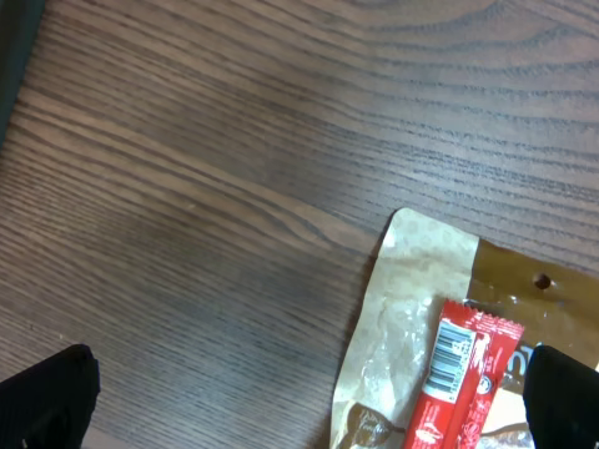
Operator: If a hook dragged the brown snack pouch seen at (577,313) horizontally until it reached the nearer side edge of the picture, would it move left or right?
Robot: right
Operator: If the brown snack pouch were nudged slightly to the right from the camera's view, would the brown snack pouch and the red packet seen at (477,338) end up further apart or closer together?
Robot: further apart
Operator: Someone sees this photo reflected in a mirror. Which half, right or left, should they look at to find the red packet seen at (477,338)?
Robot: left
